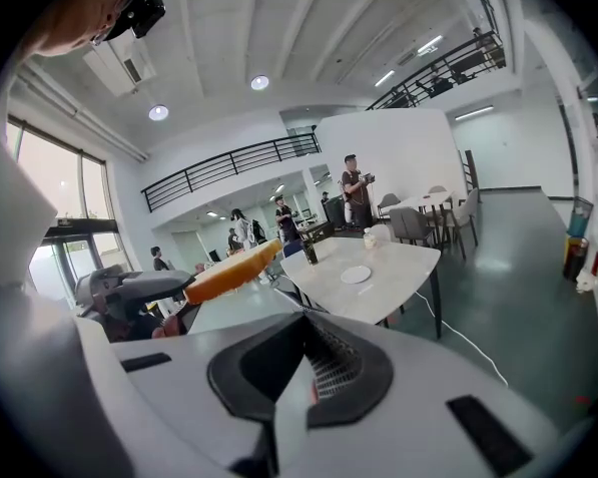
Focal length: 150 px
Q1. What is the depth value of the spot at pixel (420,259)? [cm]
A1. 61.1 centimeters

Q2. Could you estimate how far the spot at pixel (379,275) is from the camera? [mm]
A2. 643 millimeters

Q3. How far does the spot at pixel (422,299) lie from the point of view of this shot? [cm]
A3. 114.5 centimeters

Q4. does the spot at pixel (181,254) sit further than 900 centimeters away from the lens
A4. no

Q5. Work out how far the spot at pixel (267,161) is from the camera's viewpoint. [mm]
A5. 4237 millimeters

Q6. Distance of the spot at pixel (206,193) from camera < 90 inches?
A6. no

